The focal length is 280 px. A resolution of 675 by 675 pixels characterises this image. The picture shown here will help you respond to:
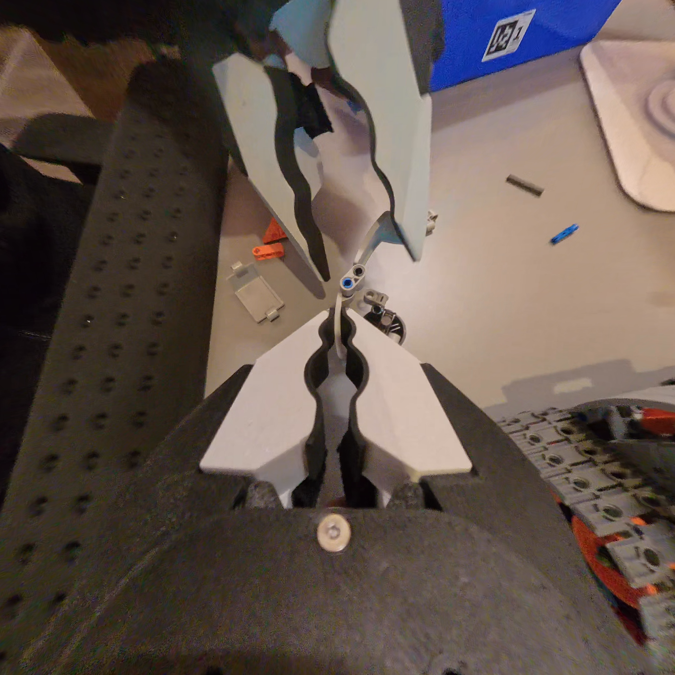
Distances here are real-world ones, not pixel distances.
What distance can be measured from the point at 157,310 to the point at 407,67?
0.186m

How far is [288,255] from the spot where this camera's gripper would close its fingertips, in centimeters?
9.7

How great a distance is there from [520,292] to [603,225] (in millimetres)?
99

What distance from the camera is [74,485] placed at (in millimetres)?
154

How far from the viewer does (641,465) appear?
0.119 m

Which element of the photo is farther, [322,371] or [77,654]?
[322,371]

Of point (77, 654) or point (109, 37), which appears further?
point (109, 37)

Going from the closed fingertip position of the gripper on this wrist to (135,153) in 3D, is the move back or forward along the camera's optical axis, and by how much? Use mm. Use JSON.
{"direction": "forward", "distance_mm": 83}

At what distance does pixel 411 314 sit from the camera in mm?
207

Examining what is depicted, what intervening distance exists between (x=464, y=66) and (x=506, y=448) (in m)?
0.361

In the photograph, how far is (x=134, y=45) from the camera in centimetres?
47.2

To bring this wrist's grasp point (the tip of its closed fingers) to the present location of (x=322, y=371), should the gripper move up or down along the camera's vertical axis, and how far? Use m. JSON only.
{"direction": "down", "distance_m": 0.027}

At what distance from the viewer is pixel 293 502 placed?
16.8cm

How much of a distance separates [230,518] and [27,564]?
7.25 inches

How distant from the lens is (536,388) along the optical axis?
18.8cm

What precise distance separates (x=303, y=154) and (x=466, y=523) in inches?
6.82

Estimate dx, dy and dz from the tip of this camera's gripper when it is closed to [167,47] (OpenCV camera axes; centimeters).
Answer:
(-17.0, -27.4, 13.0)

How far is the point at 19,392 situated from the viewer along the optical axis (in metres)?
0.191

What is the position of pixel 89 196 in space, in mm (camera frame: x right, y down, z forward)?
(-227, -129, 260)

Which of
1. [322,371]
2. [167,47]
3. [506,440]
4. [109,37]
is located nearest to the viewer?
[506,440]

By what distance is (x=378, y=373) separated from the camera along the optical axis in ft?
0.299

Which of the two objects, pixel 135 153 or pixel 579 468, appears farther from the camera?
pixel 135 153

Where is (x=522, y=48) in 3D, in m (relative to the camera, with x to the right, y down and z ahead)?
(0.183, -0.286, 0.280)

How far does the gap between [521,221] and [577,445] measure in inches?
7.20

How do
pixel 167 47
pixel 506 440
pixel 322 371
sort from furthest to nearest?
pixel 167 47 → pixel 322 371 → pixel 506 440

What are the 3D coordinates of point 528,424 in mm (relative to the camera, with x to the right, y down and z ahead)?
(98, 45, 145)

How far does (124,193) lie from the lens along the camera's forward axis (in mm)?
221
